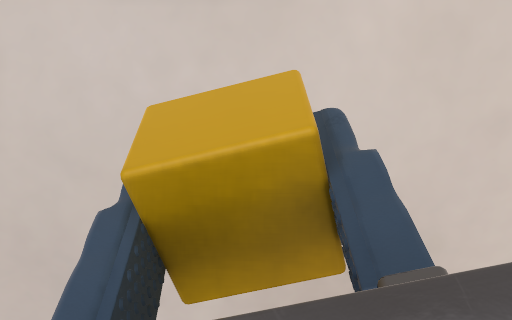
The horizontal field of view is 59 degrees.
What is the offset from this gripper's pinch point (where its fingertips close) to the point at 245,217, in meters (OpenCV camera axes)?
(0.002, 0.017, -0.036)

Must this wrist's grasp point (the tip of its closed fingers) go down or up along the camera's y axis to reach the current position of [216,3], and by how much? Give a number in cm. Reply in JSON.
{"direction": "up", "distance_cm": 8.7}

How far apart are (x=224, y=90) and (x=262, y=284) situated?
5.9 centimetres

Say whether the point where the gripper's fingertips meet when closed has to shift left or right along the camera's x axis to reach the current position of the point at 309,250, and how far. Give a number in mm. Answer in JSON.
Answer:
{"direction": "right", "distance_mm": 20}

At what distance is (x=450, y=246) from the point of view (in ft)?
1.186

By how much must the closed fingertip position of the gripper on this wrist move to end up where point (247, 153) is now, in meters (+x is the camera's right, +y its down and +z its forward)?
(0.003, 0.000, -0.046)

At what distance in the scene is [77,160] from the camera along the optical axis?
30.8 centimetres

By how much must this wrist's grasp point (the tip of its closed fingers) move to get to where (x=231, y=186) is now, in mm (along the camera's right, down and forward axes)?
(-1, 8, -41)

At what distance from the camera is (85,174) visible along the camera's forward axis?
31.4 centimetres

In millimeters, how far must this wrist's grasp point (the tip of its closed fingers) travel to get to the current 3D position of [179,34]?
138

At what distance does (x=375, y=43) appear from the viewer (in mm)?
272

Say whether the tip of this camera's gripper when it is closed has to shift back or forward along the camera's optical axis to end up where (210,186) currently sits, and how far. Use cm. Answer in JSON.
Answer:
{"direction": "back", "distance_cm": 4.1}

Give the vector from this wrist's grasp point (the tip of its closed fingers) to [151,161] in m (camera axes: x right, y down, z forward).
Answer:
(-0.021, 0.002, -0.043)

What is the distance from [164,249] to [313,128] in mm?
53

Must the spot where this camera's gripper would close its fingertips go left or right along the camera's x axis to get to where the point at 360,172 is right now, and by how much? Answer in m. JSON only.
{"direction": "right", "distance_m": 0.030}

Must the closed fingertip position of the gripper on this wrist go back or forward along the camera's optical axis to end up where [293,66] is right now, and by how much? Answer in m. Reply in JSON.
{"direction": "forward", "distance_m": 0.124}

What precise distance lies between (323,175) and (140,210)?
0.047 metres

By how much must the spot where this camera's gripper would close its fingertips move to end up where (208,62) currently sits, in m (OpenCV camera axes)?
(-0.024, -0.057, 0.120)

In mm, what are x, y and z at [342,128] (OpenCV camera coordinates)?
(25, -9, 132)

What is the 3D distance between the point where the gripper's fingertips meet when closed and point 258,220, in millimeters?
39
